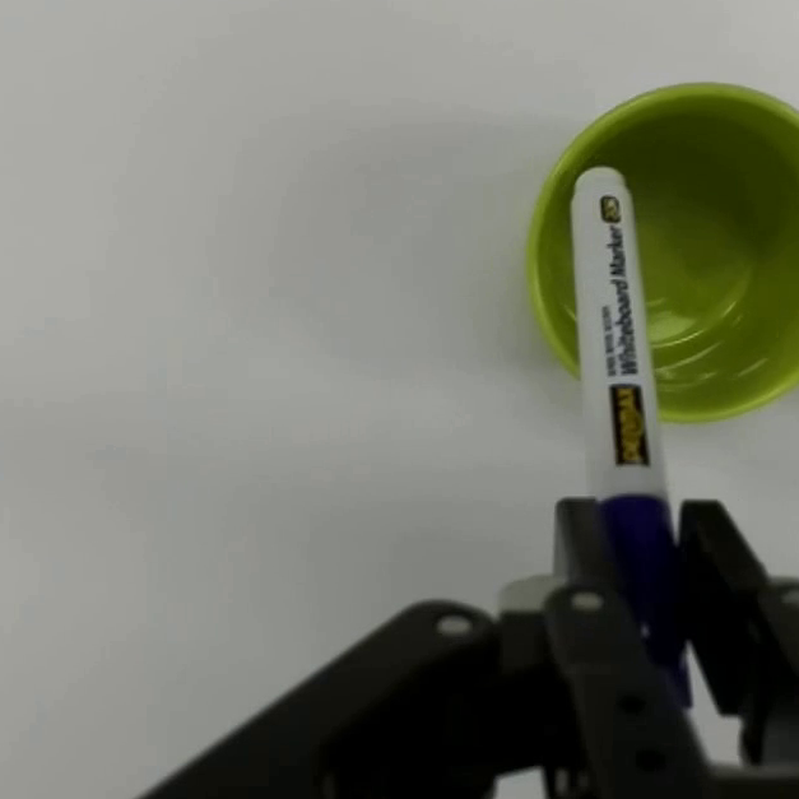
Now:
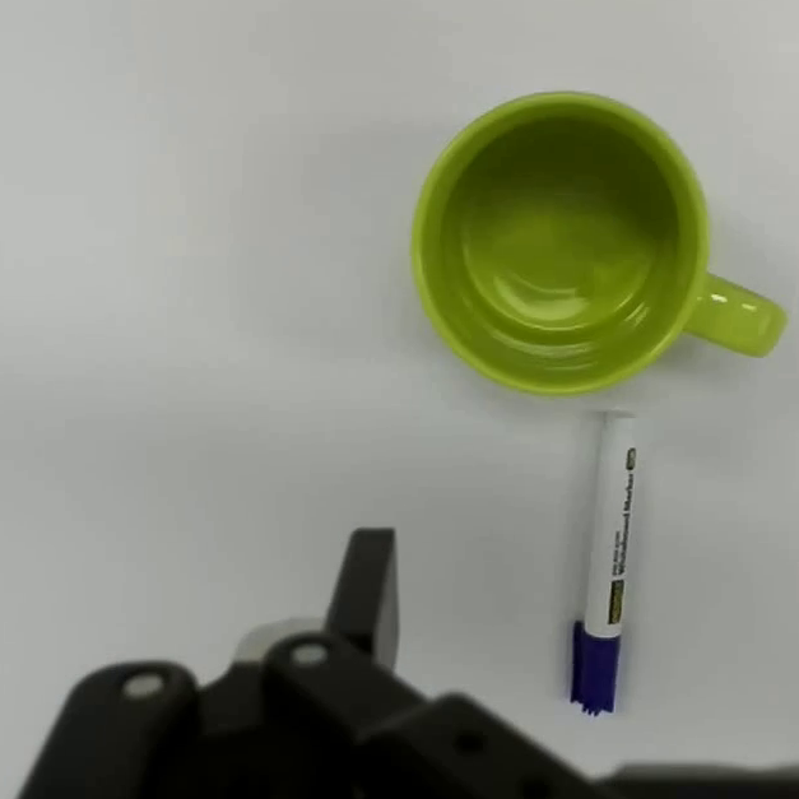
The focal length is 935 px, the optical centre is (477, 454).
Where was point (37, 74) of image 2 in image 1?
[75, 64]
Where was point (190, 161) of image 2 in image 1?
[244, 161]
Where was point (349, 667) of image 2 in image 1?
on the gripper
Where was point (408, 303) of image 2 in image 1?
[480, 318]
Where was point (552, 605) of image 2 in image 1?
hidden
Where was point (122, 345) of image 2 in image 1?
[163, 363]
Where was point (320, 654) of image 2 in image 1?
on the gripper
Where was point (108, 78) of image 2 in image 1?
[155, 69]
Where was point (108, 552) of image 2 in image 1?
[141, 588]
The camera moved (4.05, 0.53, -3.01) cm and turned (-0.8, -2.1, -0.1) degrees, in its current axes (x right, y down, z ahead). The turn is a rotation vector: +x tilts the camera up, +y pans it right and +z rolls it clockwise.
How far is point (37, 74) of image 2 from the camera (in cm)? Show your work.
Match in image 1: (75, 64)
Lens distortion: small
Without the rotation = (75, 64) rotated by (0.8, 2.1, 0.1) degrees = (113, 54)
Disparity in x = 113 − 37 = 76 px
Pixels from centre = 113 − 477 = -364 px
Depth = (focal length × move right − pixels from centre × move ahead) / disparity = (935 × 4.05 − (-364) × (-3.01)) / 76 = (3786.75 − 1095.64) / 76 = 2691.11 / 76 = 35.4 cm
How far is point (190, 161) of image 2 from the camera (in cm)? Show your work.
Match in image 1: (244, 161)
Lens distortion: small
Without the rotation = (244, 161) rotated by (0.8, 2.1, 0.1) degrees = (280, 149)
Disparity in x = 280 − 190 = 90 px
Pixels from centre = 280 − 477 = -197 px
Depth = (focal length × move right − pixels from centre × move ahead) / disparity = (935 × 4.05 − (-197) × (-3.01)) / 90 = (3786.75 − 592.97) / 90 = 3193.78 / 90 = 35.5 cm
